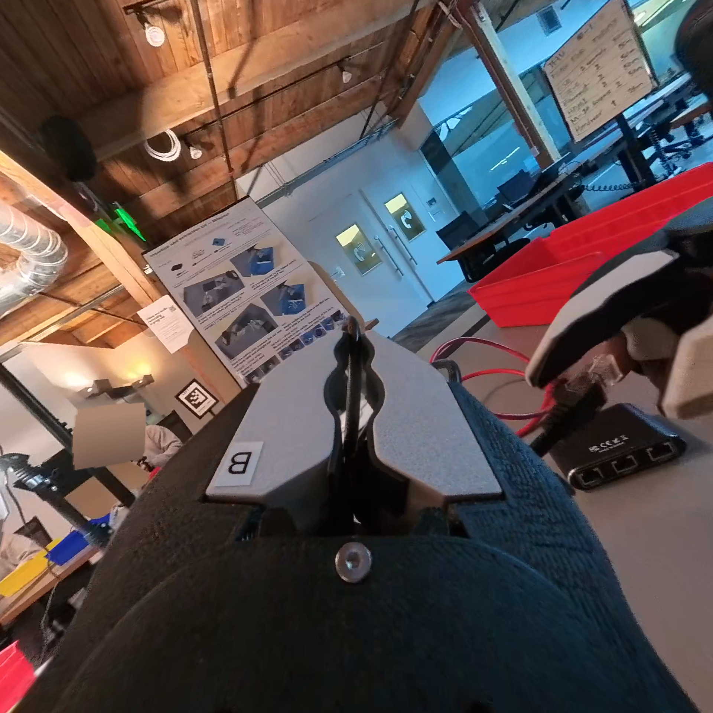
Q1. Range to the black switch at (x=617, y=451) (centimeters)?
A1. Its depth is about 21.9 centimeters.

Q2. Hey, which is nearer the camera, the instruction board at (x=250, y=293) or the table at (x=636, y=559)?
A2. I'd say the table.

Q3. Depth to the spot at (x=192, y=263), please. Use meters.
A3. About 0.669 meters from the camera.

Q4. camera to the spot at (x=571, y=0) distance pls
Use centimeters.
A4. 465.2 centimeters or so.

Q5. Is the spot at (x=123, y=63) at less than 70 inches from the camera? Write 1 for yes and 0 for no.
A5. 0

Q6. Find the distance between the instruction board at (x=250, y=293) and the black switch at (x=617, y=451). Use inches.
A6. That's roughly 25.4 inches.

